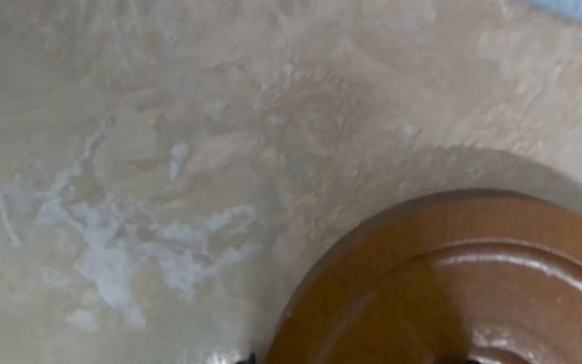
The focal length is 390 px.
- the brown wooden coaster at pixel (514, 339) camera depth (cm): 8.4
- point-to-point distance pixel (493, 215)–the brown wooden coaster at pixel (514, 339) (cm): 2.8
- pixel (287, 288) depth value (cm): 10.0
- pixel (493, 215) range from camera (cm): 8.0
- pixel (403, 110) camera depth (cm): 8.9
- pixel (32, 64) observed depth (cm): 10.3
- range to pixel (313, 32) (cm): 9.0
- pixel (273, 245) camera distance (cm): 9.9
